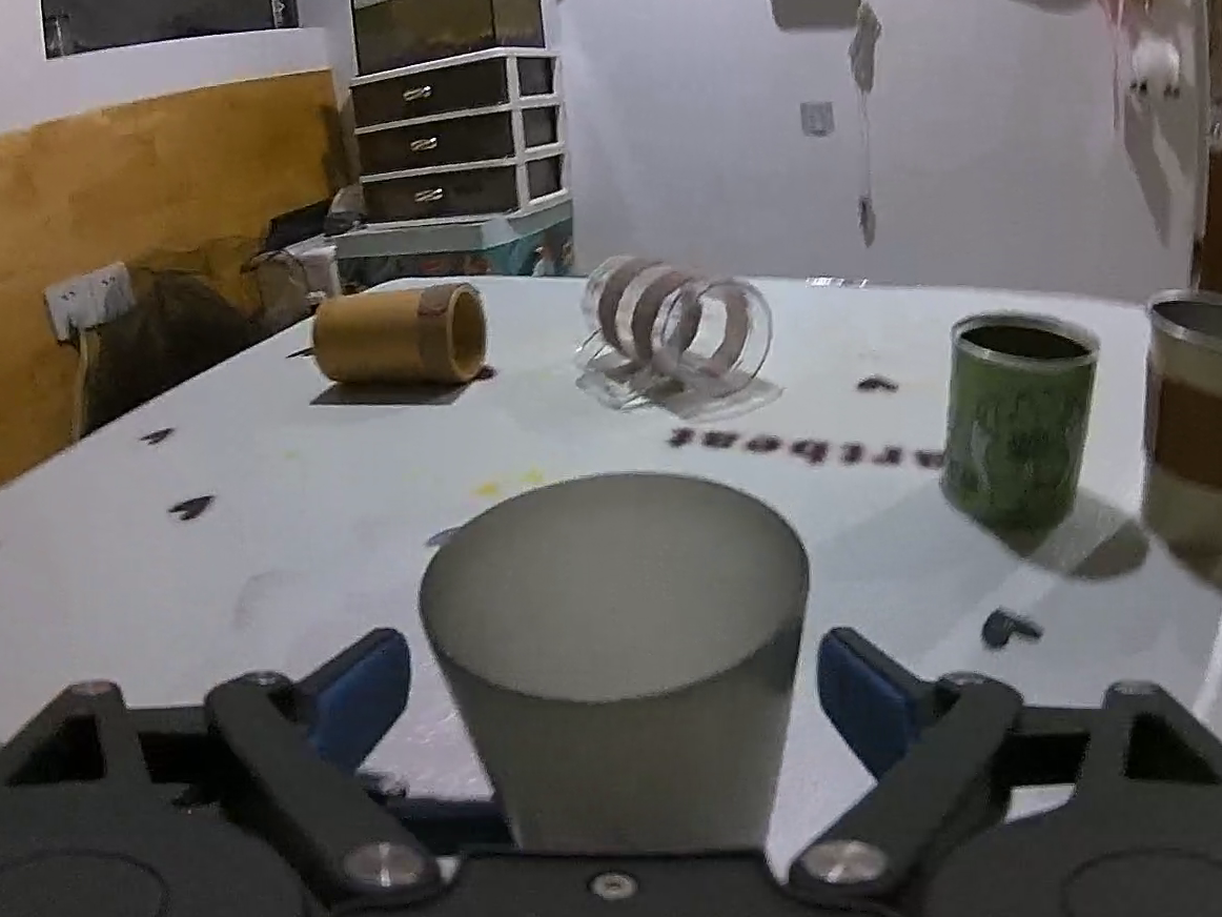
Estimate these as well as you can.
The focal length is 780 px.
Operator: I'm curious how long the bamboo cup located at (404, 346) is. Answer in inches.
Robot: 5.3
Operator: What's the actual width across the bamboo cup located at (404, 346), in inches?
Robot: 2.8
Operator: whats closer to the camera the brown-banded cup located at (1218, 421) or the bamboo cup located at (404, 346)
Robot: brown-banded cup
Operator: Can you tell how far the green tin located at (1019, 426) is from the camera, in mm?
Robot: 309
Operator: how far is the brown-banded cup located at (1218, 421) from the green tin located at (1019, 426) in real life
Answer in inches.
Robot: 3.6
